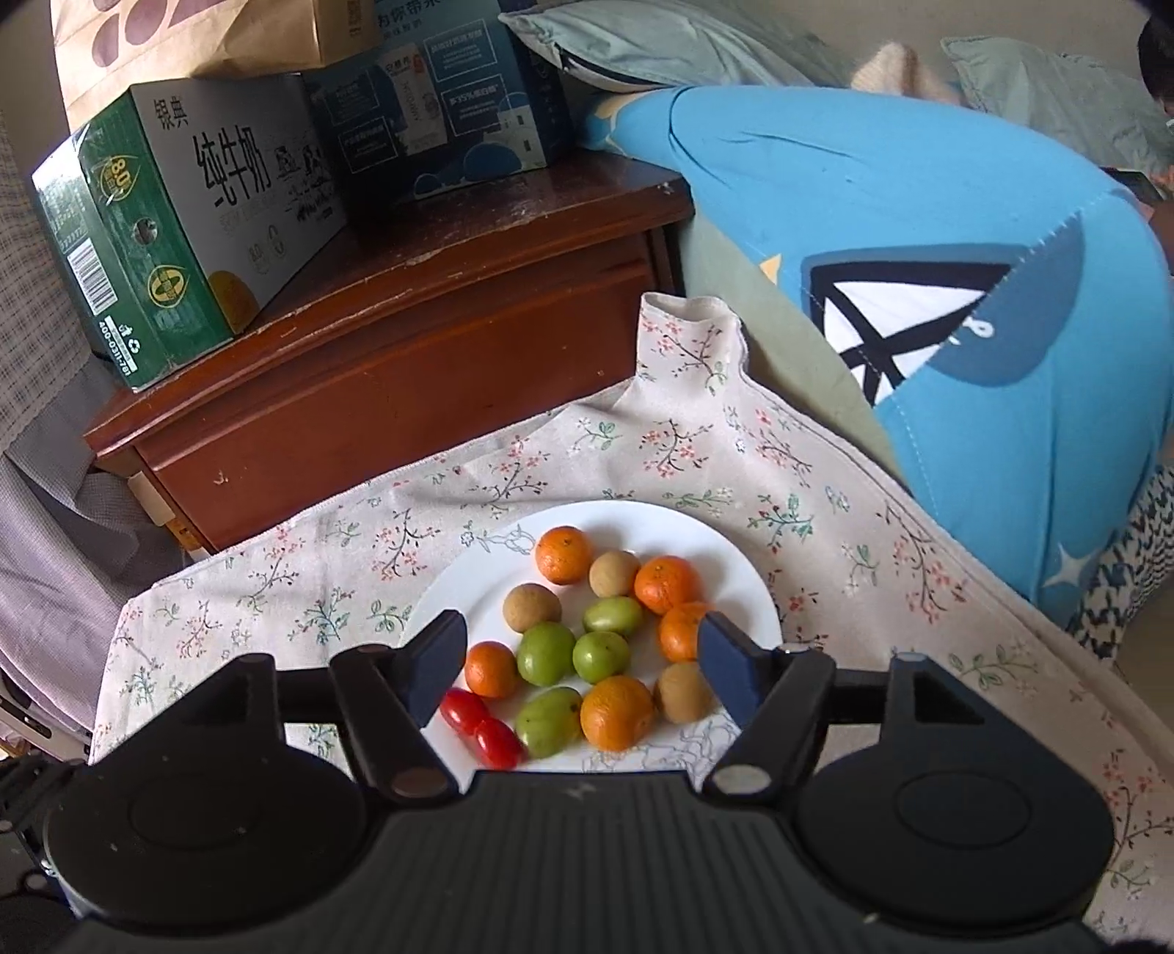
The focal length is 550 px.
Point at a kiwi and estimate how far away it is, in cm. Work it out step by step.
Location: (532, 604)
Edge pixels: (503, 613), (557, 598)
Size in the image = √((557 - 503)² + (613 - 598)²) = 56 px
True size ≈ 3.0 cm
Distance from the camera = focal length × true size / size in the image = 550 × 3.0 / 56 = 29.5 cm
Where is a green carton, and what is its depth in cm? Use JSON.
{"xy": [189, 200], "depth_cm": 24.9}
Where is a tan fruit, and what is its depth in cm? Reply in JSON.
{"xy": [682, 693], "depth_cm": 22.6}
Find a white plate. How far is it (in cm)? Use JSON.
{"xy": [475, 588], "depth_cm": 31.8}
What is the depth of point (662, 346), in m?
0.34
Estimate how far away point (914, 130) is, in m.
0.13
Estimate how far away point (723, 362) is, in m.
0.35
